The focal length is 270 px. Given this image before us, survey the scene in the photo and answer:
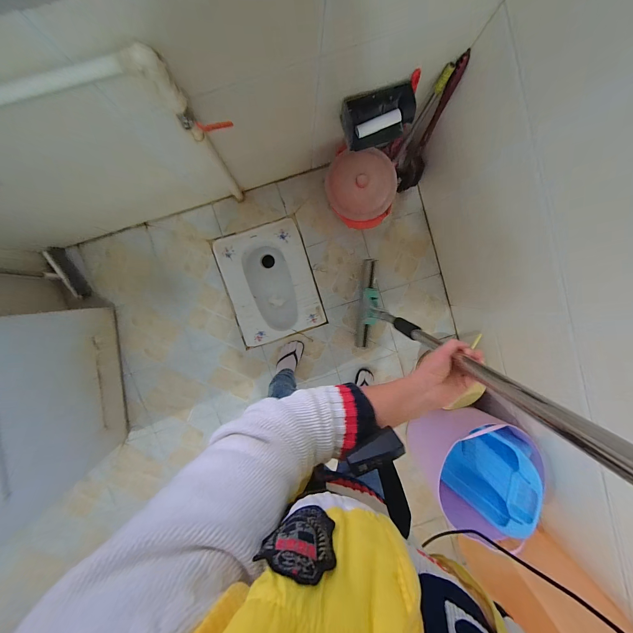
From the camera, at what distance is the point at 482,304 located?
1.06 metres

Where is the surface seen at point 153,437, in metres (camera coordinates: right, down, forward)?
(-0.717, 0.530, 1.193)

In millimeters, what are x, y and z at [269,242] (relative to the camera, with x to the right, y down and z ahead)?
(-206, -330, 1202)

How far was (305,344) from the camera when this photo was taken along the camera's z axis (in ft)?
4.07

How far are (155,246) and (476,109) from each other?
1.26 metres

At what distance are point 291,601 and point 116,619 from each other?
0.08 metres

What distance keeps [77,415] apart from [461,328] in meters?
1.54

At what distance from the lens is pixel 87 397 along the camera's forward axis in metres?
1.00

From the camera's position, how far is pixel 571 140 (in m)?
0.58

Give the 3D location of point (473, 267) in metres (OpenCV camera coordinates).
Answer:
(0.610, -0.194, 1.047)

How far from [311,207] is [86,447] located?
1.26 metres

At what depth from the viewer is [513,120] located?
27.26 inches

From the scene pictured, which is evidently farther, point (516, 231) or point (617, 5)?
point (516, 231)

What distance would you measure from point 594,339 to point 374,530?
80.1cm

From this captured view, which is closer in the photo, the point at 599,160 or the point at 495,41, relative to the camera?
the point at 599,160

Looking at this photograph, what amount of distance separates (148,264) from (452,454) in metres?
1.58

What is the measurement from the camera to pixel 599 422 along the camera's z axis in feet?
2.31

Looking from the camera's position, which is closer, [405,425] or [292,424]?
[292,424]

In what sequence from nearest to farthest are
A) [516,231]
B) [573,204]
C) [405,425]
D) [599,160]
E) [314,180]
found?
1. [599,160]
2. [573,204]
3. [516,231]
4. [314,180]
5. [405,425]

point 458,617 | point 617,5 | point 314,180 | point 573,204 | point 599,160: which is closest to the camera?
point 458,617

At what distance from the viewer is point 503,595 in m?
1.12

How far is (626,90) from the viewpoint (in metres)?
0.47

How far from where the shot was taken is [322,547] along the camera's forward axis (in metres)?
0.18
